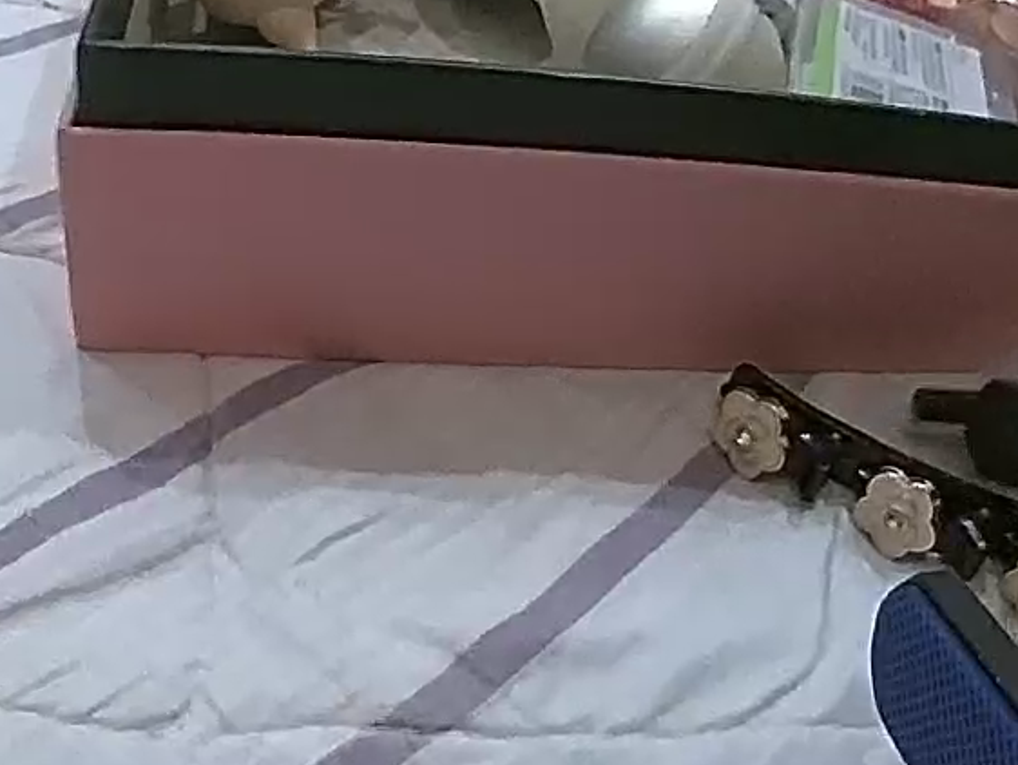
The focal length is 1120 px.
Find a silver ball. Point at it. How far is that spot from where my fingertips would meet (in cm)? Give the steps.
Where the fingertips would meet: at (397, 550), depth ≈ 13.1 cm
Silver ball: at (694, 28), depth ≈ 22.0 cm
Ahead = object depth - fingertip depth = 22.0 - 13.1 = 8.9 cm
Right of the fingertips ≈ 6.1 cm
Down from the fingertips ≈ -8.2 cm
Total distance = √(ahead² + right² + down²) = √(8.9² + 6.1² + (-8.2)²) = 13.6 cm
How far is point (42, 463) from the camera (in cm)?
16.8
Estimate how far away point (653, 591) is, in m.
0.165
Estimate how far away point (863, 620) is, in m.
0.163
